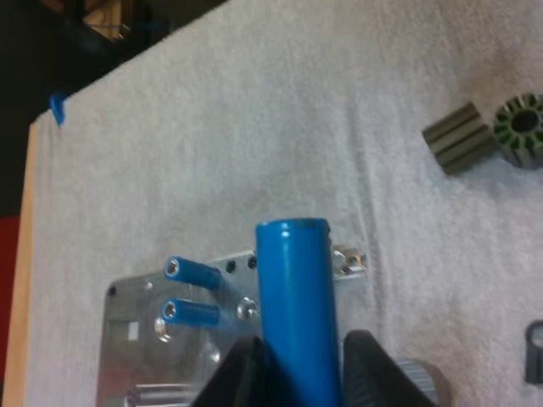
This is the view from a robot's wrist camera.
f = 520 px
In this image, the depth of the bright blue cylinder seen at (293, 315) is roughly 10.1 cm.
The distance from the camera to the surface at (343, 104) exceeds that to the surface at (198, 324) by 7.3 cm.
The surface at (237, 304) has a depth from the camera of 40.0 cm.
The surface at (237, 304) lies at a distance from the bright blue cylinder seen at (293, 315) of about 30.6 cm.
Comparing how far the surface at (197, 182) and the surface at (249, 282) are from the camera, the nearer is the surface at (249, 282).
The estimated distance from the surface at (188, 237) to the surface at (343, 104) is 20.5 cm.
